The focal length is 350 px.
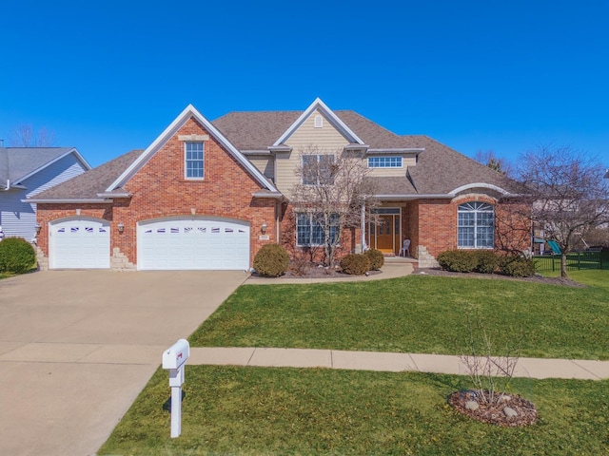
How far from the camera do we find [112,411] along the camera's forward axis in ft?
14.3

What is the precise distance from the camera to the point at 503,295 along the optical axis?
35.7ft

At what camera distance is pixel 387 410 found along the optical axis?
430 centimetres

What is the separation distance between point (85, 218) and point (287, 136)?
10.4 metres

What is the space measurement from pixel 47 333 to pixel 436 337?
8011mm

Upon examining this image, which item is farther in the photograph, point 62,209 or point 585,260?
point 585,260

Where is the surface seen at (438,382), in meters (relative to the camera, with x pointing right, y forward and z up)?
(1.97, 5.16, -2.28)

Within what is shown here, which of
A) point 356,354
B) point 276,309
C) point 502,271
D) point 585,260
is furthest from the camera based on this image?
point 585,260

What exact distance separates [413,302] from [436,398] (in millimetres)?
5345

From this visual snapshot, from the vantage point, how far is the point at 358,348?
6.50 meters

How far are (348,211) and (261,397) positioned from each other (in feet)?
38.3

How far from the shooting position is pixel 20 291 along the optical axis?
11586mm

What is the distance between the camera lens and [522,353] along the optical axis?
6.38m

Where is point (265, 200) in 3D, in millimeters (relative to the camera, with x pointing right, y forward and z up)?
(-1687, 15352, 1187)

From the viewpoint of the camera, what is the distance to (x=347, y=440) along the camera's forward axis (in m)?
3.73

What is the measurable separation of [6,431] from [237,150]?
41.6 ft

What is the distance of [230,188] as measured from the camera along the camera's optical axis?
50.6ft

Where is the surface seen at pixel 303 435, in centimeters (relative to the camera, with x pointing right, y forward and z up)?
(-2, 380, -225)

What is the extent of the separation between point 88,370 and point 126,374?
2.28 feet

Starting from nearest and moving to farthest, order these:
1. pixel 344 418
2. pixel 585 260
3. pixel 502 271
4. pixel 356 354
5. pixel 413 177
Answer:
1. pixel 344 418
2. pixel 356 354
3. pixel 502 271
4. pixel 413 177
5. pixel 585 260

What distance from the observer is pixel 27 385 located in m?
5.01

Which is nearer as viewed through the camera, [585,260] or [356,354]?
[356,354]

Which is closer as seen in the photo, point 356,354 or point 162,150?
point 356,354
